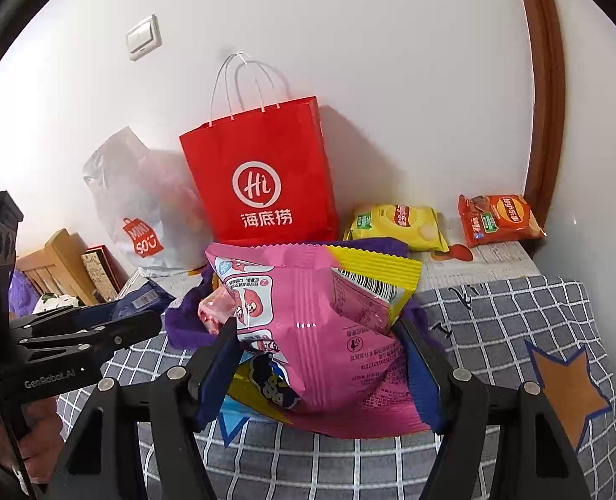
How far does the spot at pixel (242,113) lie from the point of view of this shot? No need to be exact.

approximately 42 cm

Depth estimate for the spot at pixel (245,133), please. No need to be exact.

approximately 36 cm

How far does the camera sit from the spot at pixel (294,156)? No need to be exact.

approximately 37 cm

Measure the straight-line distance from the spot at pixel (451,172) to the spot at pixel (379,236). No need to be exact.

approximately 22 cm

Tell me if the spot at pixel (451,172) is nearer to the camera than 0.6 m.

yes

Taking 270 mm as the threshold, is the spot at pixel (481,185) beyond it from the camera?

yes

